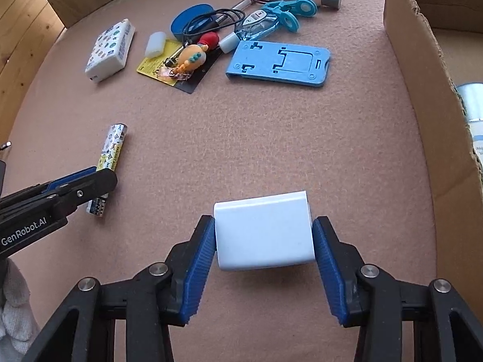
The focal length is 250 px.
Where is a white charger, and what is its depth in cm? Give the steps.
Pixel: (262, 231)
Endpoints: (258, 197), (268, 268)
Size in pixels = sqrt((268 - 258)^2 + (268 - 197)^2) = 72 px
Actual size: about 3.3 cm
Distance = focal length * actual size / size in pixels = 250 * 3.3 / 72 = 11.5 cm
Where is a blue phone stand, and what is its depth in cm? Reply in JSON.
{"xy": [279, 64], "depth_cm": 17.9}
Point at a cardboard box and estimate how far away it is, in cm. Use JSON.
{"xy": [417, 70], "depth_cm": 12.1}
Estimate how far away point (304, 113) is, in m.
0.166
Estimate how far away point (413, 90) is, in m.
0.138
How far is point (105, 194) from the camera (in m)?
0.167
